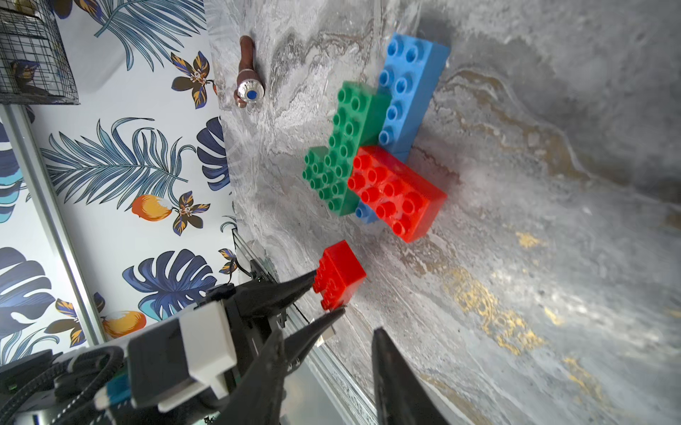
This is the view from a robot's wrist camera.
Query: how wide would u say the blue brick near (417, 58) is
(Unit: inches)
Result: 1.4 inches
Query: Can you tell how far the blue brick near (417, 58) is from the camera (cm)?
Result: 13.6 centimeters
